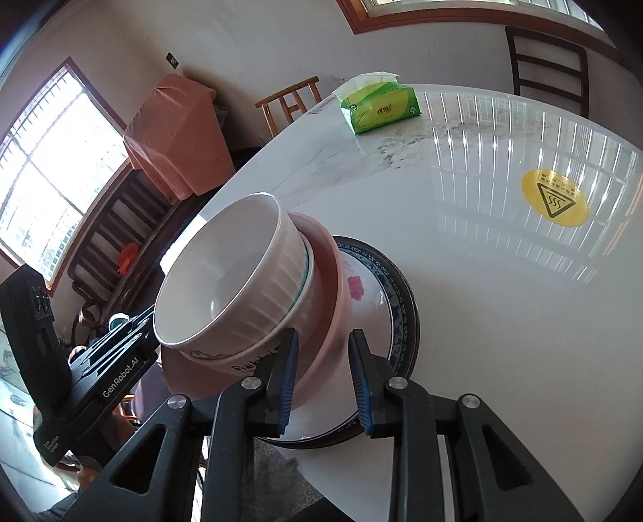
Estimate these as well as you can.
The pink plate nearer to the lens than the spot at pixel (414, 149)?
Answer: yes
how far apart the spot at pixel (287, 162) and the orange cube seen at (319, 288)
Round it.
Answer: I don't see any orange cube in this image.
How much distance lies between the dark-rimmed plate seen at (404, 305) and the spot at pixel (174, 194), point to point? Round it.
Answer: 100 inches
